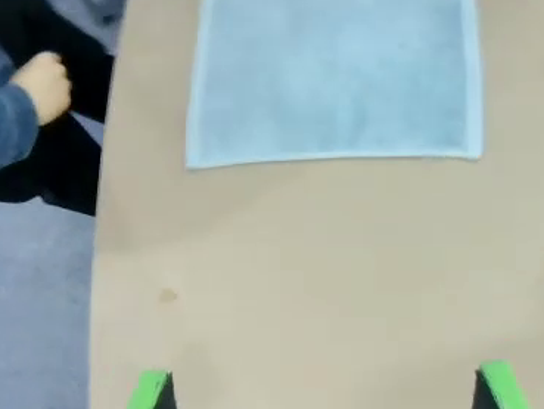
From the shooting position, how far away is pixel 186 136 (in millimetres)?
638

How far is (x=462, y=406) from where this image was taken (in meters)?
0.513

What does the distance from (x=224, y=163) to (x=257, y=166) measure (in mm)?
39

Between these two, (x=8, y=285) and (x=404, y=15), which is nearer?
(x=404, y=15)

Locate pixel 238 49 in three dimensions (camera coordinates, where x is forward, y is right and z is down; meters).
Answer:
(0.653, -0.045, -0.194)

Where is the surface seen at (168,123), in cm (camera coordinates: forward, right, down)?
(64.8, -12.8, -10.0)

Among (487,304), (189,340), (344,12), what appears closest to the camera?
(487,304)

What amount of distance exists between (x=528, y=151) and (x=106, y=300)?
0.522 m

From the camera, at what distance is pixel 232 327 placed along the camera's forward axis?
577mm

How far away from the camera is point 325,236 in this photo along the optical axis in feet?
1.904

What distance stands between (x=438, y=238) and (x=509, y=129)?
155mm

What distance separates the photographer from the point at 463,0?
61.5 centimetres

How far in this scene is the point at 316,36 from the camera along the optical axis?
63.8 centimetres

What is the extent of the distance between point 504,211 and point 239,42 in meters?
0.380

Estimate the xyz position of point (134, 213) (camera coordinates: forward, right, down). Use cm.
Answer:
(62.9, -16.5, 1.0)

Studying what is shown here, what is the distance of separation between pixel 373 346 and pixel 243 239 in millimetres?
184

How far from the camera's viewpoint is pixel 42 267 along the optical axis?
5.343 feet

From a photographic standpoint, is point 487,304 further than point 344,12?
No

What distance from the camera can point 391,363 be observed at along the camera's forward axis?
1.763 feet

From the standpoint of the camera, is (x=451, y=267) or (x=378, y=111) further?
(x=378, y=111)

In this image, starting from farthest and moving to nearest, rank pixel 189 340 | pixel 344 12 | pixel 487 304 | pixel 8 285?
pixel 8 285 > pixel 344 12 > pixel 189 340 > pixel 487 304

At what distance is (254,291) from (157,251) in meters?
0.126

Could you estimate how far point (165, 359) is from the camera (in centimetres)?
58.4
